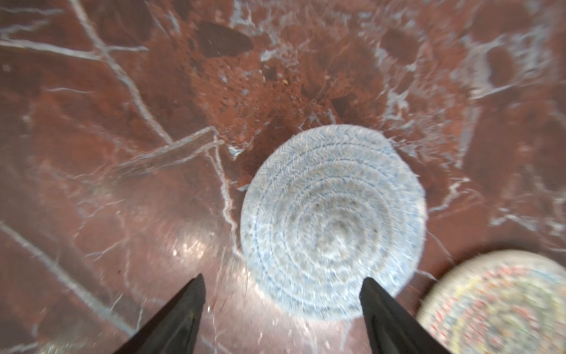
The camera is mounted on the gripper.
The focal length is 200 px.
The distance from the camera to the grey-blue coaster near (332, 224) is 11.1 centimetres.
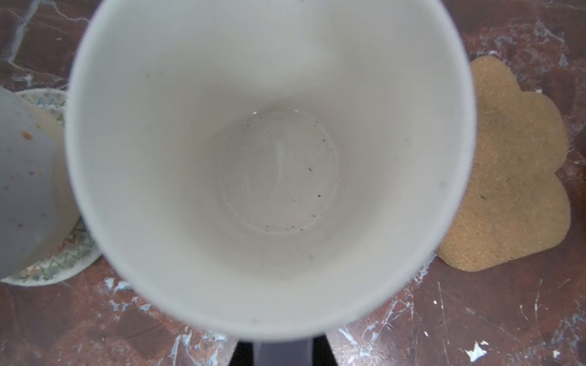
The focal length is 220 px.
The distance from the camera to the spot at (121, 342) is 12.6 centimetres.
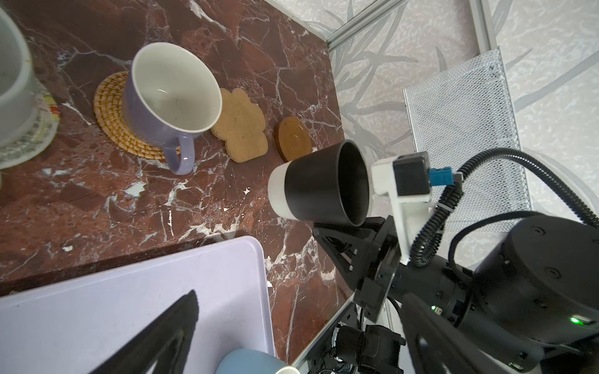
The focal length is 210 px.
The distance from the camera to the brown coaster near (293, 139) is 47.2 centimetres.
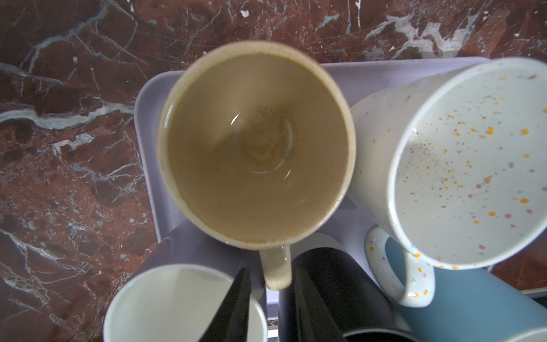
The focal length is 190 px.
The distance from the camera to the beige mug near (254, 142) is 14.7 centimetres.
